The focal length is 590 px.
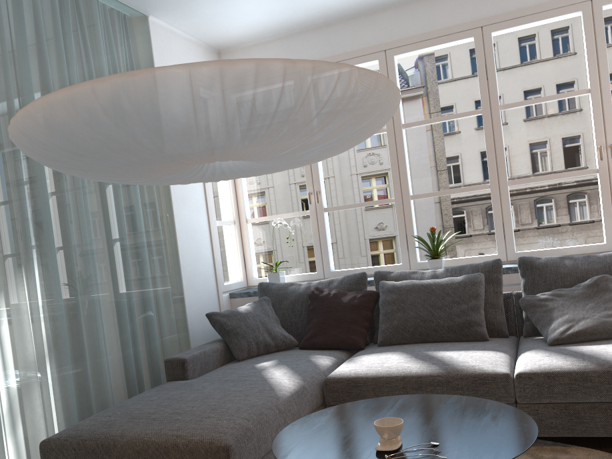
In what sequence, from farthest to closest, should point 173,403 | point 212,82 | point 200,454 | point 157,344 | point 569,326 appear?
point 157,344, point 569,326, point 173,403, point 200,454, point 212,82

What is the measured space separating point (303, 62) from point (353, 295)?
2.31 m

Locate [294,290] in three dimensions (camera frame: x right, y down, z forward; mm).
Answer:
(-82, 429, 4098)

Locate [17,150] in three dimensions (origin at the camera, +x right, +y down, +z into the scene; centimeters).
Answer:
(-141, -39, 289)

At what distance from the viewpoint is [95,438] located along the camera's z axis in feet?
8.00

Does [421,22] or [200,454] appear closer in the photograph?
[200,454]

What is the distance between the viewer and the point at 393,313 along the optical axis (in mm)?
3616

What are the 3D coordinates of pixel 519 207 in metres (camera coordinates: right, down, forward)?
(20.04, -2.03, 55.82)

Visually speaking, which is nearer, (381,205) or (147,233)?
(147,233)

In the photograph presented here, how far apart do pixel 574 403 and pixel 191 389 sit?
1.85 meters

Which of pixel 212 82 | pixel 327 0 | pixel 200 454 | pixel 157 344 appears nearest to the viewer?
pixel 212 82

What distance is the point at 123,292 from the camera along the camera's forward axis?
3466mm

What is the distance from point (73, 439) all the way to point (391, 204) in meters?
59.5

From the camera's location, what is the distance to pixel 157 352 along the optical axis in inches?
145

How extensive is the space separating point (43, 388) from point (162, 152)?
5.23 feet

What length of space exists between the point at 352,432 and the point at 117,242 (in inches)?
82.1

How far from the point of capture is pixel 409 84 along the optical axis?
5972cm

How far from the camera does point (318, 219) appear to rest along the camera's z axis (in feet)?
15.4

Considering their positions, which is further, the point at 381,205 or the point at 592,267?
the point at 381,205

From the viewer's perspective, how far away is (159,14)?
4.10m

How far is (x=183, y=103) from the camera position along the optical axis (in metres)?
1.68

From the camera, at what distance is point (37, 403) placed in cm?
277

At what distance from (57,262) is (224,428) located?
1343 mm
